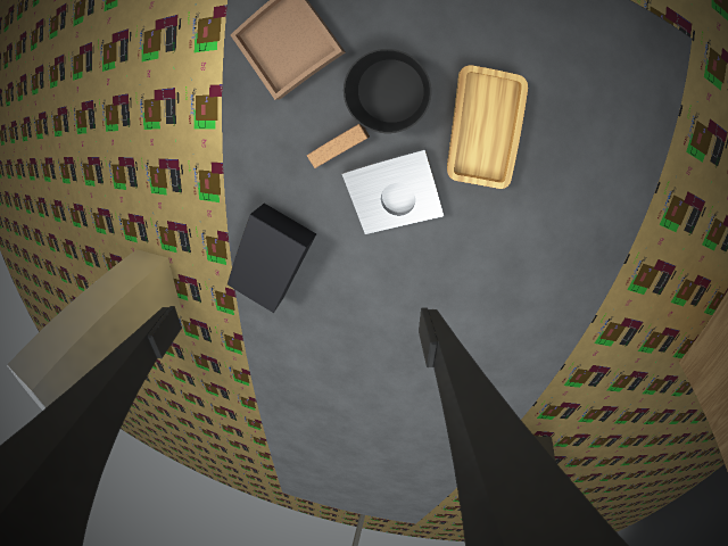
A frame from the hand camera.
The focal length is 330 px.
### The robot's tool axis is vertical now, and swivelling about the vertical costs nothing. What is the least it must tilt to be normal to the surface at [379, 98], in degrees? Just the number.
0

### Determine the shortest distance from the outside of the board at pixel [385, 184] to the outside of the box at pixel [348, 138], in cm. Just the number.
2.0

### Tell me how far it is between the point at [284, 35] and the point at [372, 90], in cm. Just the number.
11.8

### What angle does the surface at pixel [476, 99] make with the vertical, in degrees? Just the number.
90

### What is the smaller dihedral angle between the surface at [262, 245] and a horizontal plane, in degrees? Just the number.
0

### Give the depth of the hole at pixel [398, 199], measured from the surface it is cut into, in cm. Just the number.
1.0

